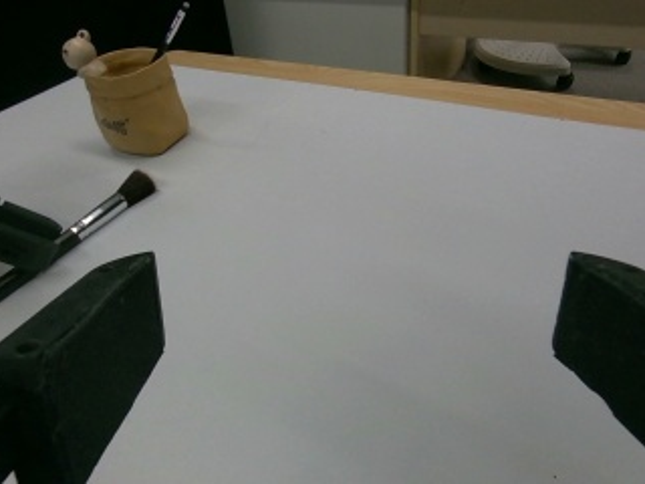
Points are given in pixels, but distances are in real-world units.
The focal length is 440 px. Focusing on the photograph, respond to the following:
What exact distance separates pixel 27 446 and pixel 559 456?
19.3 cm

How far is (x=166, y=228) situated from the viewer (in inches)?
12.77

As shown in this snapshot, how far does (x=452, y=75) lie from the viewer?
1.883 meters

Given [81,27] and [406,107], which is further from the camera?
[81,27]

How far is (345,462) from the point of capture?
18.8 centimetres

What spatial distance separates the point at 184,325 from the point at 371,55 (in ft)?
4.821

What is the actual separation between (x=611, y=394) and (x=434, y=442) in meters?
0.124

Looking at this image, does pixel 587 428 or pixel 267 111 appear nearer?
pixel 587 428

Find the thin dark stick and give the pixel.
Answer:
[172,31]

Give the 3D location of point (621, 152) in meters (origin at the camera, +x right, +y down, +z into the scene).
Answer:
(0.228, -0.068, 0.333)

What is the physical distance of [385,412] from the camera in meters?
0.203

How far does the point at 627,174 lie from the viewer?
0.312m

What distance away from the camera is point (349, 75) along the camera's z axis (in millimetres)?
550

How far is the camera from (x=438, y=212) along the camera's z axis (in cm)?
30.4

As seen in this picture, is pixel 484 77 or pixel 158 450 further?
pixel 484 77

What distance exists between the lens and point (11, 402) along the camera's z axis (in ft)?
0.192

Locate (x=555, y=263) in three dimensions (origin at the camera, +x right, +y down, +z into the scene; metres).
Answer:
(0.137, 0.012, 0.258)

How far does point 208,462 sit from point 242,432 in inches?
0.75
